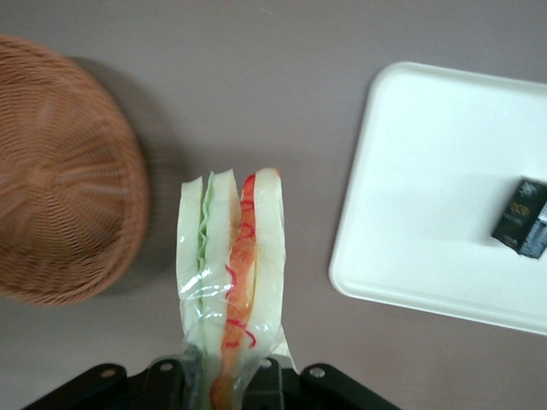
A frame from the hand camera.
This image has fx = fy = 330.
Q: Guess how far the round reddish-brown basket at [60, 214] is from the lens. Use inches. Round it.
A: Somewhere near 16in.
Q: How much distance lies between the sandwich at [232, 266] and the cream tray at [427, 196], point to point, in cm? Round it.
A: Roughly 31cm in a straight line.
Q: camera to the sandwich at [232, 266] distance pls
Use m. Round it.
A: The depth is 0.13m.
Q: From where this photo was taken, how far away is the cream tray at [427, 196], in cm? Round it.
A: Estimated at 37cm.
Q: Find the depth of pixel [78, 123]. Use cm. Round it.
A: Roughly 37cm.
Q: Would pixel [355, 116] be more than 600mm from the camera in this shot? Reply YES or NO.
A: NO
